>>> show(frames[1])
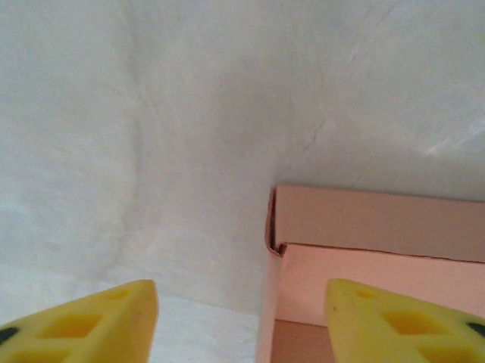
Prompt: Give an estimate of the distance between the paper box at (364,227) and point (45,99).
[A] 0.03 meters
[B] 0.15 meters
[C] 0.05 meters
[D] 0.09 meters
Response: [B]

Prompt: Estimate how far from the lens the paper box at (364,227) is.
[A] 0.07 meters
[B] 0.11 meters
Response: [B]

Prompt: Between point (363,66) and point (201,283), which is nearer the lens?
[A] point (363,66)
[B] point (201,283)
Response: [A]

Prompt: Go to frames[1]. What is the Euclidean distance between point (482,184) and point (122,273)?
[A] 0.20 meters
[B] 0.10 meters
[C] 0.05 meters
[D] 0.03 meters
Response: [A]

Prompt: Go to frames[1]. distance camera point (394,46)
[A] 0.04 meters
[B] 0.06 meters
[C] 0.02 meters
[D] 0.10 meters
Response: [D]

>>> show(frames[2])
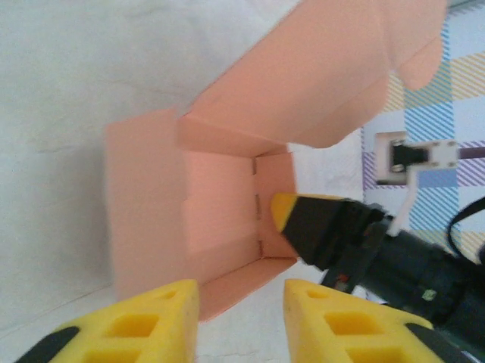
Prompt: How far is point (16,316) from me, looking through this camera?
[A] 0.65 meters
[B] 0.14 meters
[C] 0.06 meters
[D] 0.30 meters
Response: [B]

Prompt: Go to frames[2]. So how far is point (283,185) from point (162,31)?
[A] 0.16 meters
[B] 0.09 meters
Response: [A]

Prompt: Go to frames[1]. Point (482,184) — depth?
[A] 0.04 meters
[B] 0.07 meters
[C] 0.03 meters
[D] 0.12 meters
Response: [D]

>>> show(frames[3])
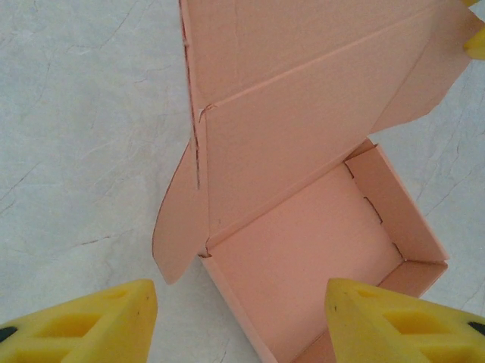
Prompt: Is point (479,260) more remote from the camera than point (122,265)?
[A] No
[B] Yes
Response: [B]

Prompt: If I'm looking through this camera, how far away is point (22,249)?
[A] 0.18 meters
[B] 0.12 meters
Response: [A]

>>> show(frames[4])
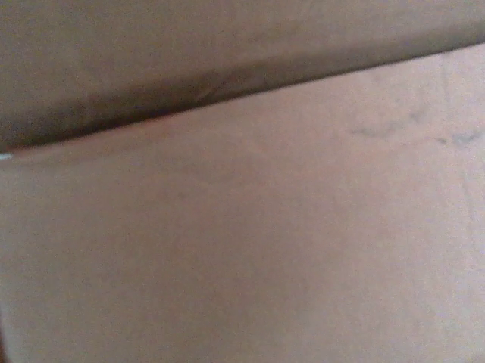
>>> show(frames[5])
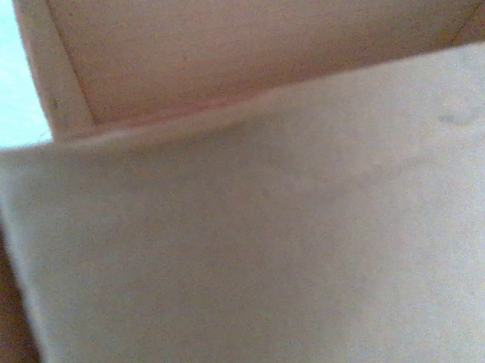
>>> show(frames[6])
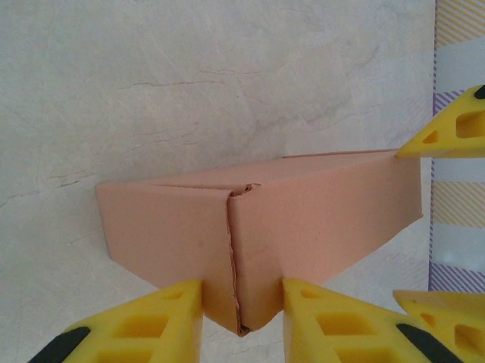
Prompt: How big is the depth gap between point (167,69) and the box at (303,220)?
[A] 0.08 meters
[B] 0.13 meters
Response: [A]

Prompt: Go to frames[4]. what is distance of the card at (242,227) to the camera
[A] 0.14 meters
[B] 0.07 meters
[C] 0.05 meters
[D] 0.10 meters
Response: [A]

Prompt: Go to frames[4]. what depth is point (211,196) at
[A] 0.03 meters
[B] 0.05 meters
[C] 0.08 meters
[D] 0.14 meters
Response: [D]

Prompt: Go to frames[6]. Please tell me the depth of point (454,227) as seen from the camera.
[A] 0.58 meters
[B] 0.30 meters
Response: [A]

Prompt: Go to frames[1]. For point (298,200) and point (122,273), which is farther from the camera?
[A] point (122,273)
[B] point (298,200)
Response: [A]

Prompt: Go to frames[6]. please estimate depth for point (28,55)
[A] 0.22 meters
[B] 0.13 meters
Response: [B]

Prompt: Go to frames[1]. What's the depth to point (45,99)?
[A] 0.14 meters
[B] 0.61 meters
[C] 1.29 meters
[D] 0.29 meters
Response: [A]

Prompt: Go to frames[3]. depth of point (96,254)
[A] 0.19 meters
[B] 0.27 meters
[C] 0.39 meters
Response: [A]

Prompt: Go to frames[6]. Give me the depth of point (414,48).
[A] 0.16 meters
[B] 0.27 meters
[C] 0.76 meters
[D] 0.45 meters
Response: [D]

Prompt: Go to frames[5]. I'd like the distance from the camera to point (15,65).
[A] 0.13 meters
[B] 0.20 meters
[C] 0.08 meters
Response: [A]

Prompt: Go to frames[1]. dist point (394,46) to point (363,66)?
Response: 0.01 meters

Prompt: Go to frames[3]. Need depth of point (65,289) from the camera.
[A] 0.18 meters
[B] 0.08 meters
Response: [A]

